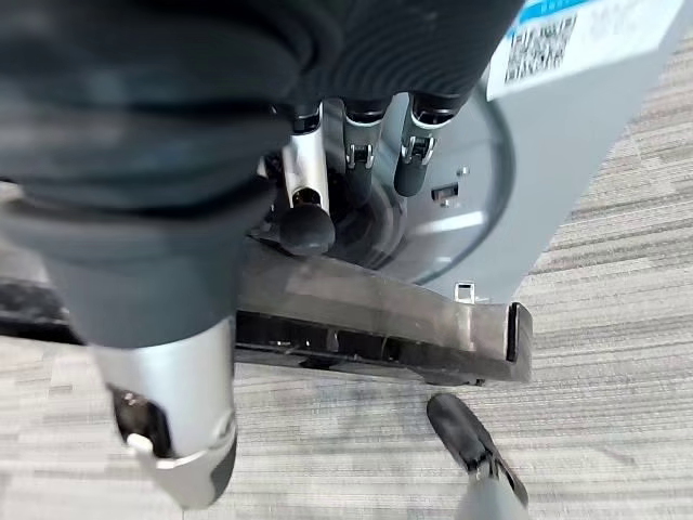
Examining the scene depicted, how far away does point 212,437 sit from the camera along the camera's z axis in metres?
0.10

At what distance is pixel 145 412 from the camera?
0.08 metres

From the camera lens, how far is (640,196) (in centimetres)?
59.7

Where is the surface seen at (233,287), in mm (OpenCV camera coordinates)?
(-22, 3, 76)

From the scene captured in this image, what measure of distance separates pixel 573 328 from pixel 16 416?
1270 millimetres

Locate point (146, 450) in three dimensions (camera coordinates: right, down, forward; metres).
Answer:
(-0.049, 0.047, 0.092)

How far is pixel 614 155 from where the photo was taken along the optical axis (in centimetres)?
62.3

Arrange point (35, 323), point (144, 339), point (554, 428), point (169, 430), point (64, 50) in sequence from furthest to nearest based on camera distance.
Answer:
point (554, 428), point (35, 323), point (169, 430), point (144, 339), point (64, 50)

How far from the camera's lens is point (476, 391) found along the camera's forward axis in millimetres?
596

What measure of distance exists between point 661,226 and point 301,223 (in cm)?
72.6

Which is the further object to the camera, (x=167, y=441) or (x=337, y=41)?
(x=167, y=441)

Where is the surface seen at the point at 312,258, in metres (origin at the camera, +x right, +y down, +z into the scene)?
(-0.010, -0.010, 0.187)

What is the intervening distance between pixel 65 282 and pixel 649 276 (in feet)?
2.51

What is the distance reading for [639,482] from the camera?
19.94 inches

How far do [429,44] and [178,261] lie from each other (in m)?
0.07

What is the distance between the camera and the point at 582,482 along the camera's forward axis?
1.728 feet

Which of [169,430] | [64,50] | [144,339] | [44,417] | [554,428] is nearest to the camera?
[64,50]

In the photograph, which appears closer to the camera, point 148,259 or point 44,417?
point 148,259

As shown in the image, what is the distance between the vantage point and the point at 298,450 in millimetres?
654

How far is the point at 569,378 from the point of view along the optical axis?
1.841ft

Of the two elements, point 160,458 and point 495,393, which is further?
point 495,393

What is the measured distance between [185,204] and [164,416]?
5.9cm

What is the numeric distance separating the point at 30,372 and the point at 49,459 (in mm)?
229
